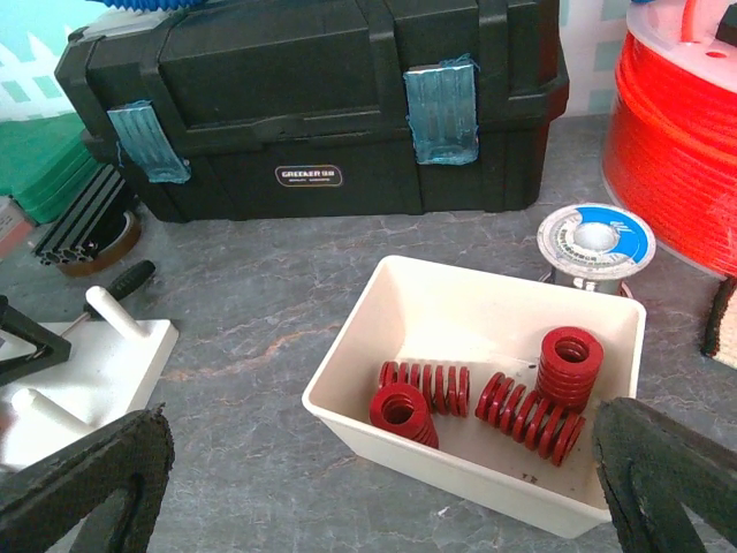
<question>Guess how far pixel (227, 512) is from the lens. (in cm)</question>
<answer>26.2 cm</answer>
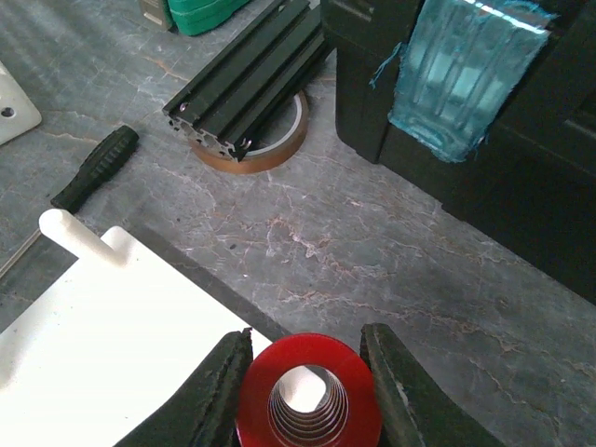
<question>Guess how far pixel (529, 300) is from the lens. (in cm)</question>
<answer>21.5 cm</answer>
